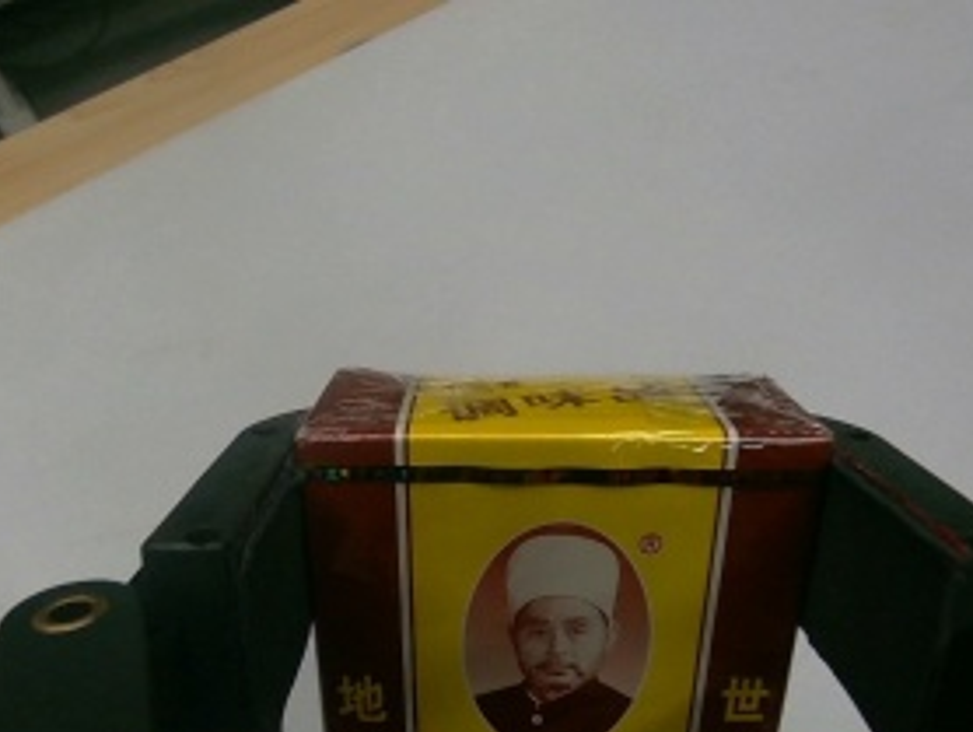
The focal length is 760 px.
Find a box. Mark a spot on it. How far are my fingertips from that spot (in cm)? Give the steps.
Where the fingertips would meet: at (541, 471), depth ≈ 11.4 cm
Box: at (561, 523), depth ≈ 7.8 cm
Forward = object depth − fingertip depth = 7.8 − 11.4 = -3.6 cm
Right of the fingertips ≈ -0.1 cm
Down from the fingertips ≈ 0.3 cm
Distance = √(forward² + right² + down²) = √((-3.6)² + (-0.1)² + 0.3²) = 3.6 cm
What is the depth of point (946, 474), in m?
0.24
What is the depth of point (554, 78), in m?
0.36
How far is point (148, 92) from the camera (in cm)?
40.0
